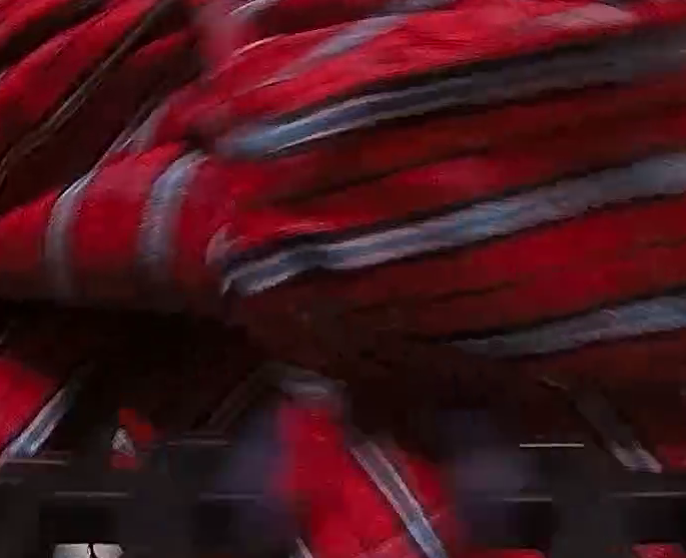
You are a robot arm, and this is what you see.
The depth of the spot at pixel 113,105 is 5.5 inches.
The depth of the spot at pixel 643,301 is 4.4 inches.
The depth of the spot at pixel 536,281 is 4.5 inches.
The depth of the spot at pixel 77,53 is 5.4 inches.
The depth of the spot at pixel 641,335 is 4.5 inches.
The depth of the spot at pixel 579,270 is 4.5 inches.
